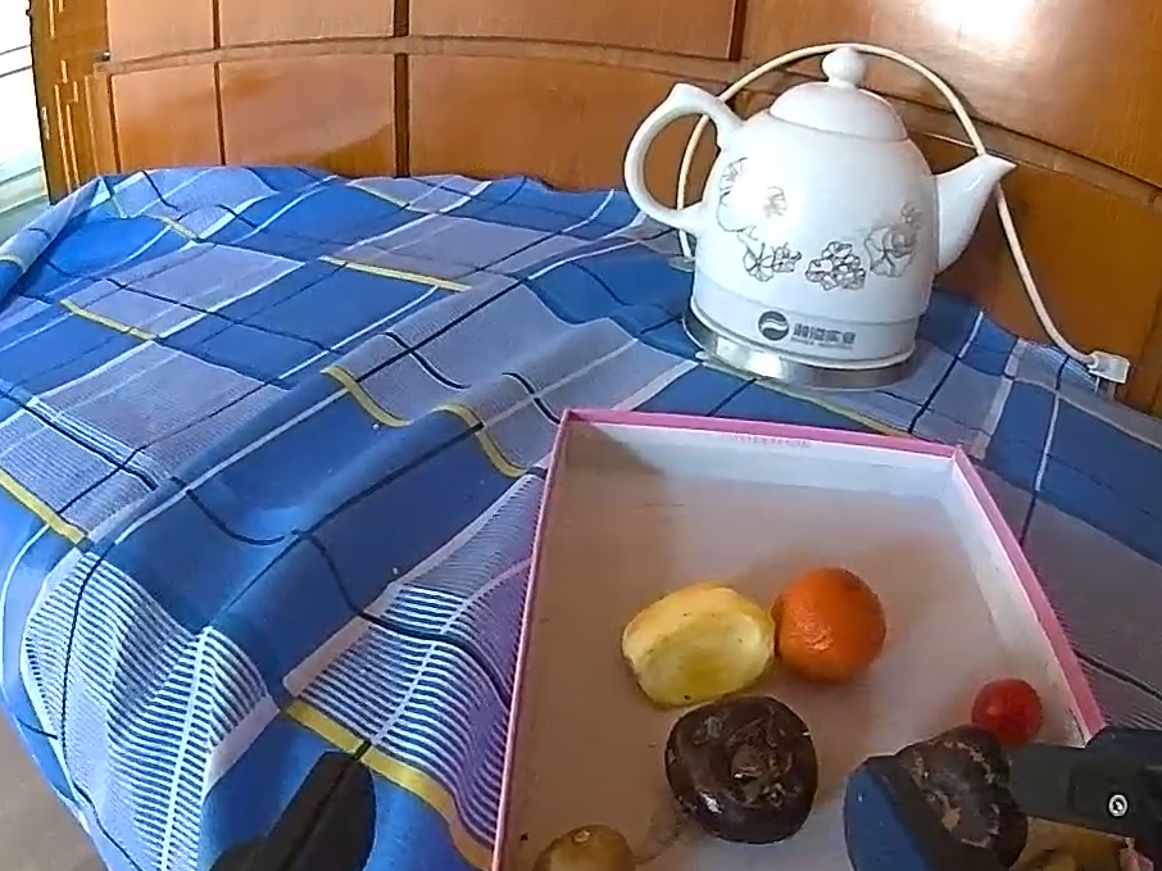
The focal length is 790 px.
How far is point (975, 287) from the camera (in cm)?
55.0
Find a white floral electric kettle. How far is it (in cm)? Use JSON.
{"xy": [822, 227], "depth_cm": 39.0}
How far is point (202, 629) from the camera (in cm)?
26.7
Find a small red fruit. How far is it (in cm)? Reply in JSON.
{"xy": [1008, 708], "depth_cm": 23.4}
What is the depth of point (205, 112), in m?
0.90
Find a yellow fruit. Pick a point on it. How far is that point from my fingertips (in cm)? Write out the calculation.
Where the fingertips would meet: pixel (605, 758), depth ≈ 13.1 cm
Yellow fruit: pixel (694, 644), depth ≈ 25.1 cm
Ahead = object depth - fingertip depth = 25.1 - 13.1 = 12.0 cm
Right of the fingertips ≈ 2.8 cm
Down from the fingertips ≈ -0.6 cm
Total distance = √(ahead² + right² + down²) = √(12.0² + 2.8² + (-0.6)²) = 12.3 cm
